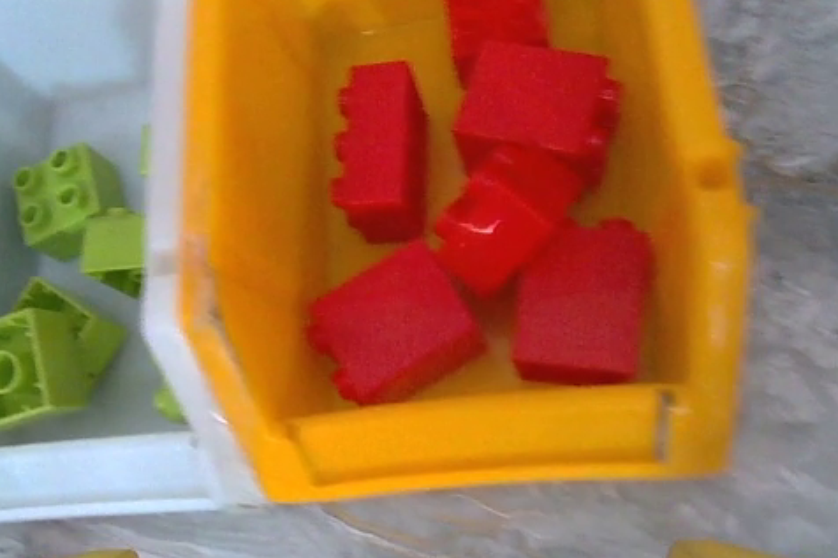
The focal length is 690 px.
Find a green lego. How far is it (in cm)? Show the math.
Position in the image: (67, 187)
Edge pixels: (24, 239), (99, 155)
Size in pixels = sqrt((99 - 24)^2 + (239 - 155)^2) = 113 px
True size ≈ 4.1 cm
Distance = focal length * true size / size in pixels = 690 * 4.1 / 113 = 25.0 cm
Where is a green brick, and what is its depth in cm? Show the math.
Position in the image: (99, 335)
Edge pixels: (31, 279), (112, 360)
Size in pixels = sqrt((112 - 31)^2 + (360 - 279)^2) = 115 px
True size ≈ 4.0 cm
Distance = focal length * true size / size in pixels = 690 * 4.0 / 115 = 24.0 cm
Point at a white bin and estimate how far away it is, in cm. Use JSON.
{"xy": [13, 37], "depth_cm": 24.6}
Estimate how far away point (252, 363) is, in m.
0.17
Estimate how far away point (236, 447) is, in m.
0.18
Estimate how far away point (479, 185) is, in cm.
17.5
